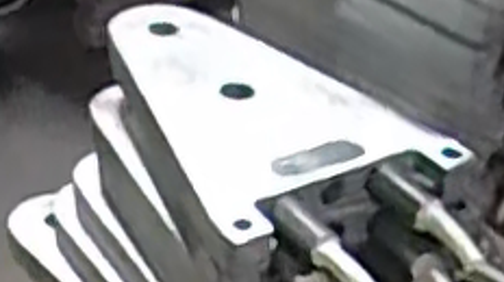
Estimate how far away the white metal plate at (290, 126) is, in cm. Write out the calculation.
Edge pixels: (135, 6), (454, 170)
True size ≈ 9.0 cm
Apparent size = sqrt((454 - 135)^2 + (170 - 6)^2) = 359 px
Focal length ≈ 1240 px
Distance = focal length * true size / apparent size = 1240 * 9.0 / 359 = 31.1 cm
